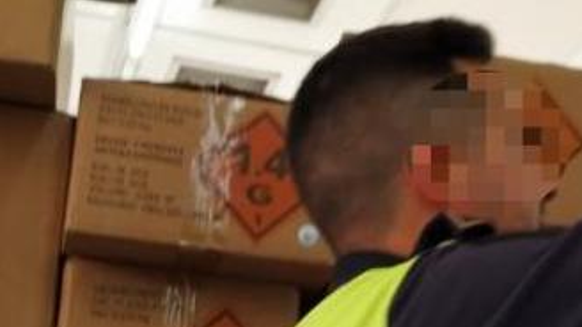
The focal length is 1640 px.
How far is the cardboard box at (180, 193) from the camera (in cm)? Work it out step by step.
Endpoints: (63, 223), (329, 257)
True size ≈ 31.6 cm
Size in the image = √((329 − 63)² + (257 − 223)²) = 268 px
Distance from the camera = focal length × true size / size in the image = 1640 × 31.6 / 268 = 193.4 cm
